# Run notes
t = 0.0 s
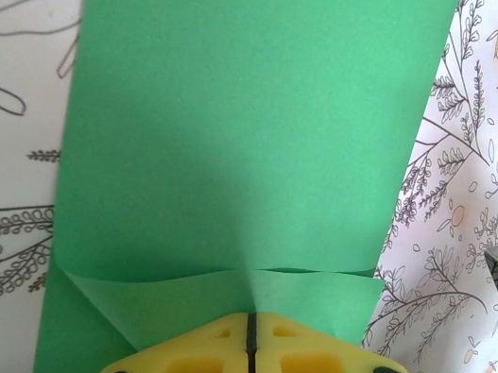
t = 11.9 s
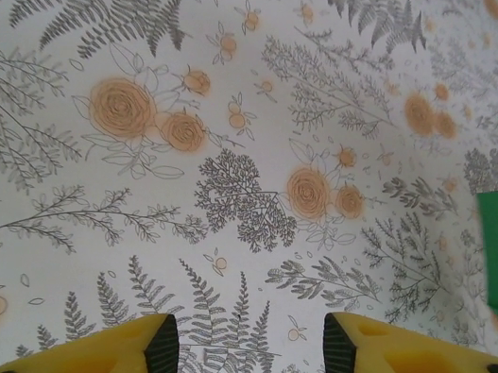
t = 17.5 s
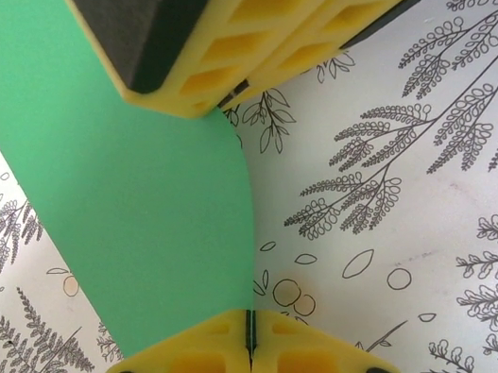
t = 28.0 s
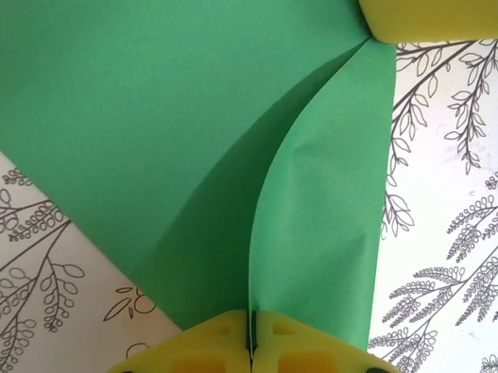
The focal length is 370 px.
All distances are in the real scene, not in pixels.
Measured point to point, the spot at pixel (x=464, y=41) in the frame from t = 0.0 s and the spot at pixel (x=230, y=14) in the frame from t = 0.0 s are 0.09 metres apart.
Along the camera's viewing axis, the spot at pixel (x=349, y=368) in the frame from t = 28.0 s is 0.06 metres out.
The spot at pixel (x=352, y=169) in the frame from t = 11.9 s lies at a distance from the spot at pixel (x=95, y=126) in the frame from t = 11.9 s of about 0.20 metres.
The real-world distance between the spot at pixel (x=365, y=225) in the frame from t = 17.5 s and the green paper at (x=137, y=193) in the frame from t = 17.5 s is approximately 0.08 metres.
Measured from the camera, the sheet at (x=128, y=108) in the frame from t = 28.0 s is 0.08 metres away.
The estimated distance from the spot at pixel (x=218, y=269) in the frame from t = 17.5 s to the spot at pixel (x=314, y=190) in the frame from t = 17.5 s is 0.04 metres.
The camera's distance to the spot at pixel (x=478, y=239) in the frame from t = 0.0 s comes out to 0.16 metres.
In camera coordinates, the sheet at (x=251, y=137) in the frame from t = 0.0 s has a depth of 0.08 metres.
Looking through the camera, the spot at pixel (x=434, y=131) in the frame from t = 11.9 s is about 0.38 metres away.
